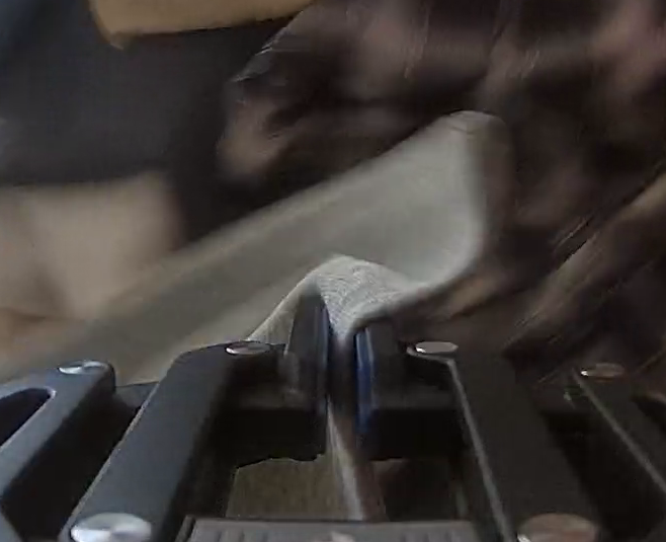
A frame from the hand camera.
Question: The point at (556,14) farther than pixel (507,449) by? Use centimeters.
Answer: 16.9

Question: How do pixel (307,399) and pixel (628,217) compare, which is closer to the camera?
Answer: pixel (307,399)

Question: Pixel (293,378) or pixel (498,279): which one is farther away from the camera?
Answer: pixel (498,279)

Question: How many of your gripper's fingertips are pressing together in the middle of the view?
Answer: Two.

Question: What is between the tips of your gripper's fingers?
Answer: A piece of pale grey or off-white fabric is pinched between them.

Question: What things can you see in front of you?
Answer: I can see my dark gripper, a light-coloured cloth, and a blurry background with dark brownish material, a beige patch on the left and a yellowish-tan object at the top.

